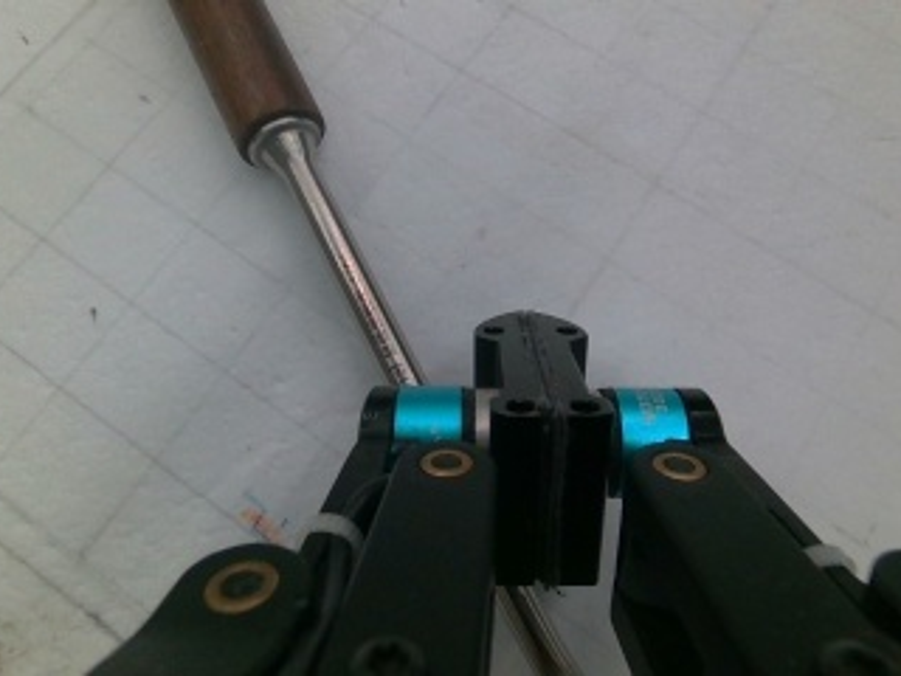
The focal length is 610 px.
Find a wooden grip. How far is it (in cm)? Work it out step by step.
Pixel: (237, 49)
Edges: (210, 83), (286, 47)
Apparent size = √((286 - 210)² + (83 - 47)²) = 84 px
Physical size ≈ 1.6 cm
Distance from the camera = focal length · physical size / apparent size = 610 · 1.6 / 84 = 11.6 cm
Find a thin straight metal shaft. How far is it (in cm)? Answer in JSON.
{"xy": [282, 145], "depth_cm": 11.4}
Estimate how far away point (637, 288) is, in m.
0.117
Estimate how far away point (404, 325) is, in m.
0.115
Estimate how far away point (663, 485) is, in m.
0.065
